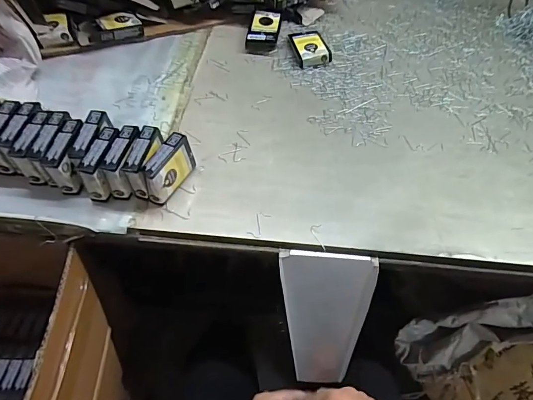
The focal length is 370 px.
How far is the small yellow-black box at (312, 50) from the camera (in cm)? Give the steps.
Endpoints: (303, 32), (318, 66)
Physical span ~ 6.3 cm
Span in pixels = sqrt((318 - 303)**2 + (66 - 32)**2) = 37 px
Distance = focal length * physical span / span in pixels = 370 * 6.3 / 37 = 63.0 cm
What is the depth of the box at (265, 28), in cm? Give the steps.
Endpoints: (263, 10), (263, 52)
Physical span ~ 7.5 cm
Span in pixels = 52 - 10 = 42 px
Distance = focal length * physical span / span in pixels = 370 * 7.5 / 42 = 66.1 cm
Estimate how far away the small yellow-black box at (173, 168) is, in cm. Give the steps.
Endpoints: (189, 143), (148, 193)
Physical span ~ 7.8 cm
Span in pixels = sqrt((189 - 148)**2 + (193 - 143)**2) = 65 px
Distance = focal length * physical span / span in pixels = 370 * 7.8 / 65 = 44.4 cm
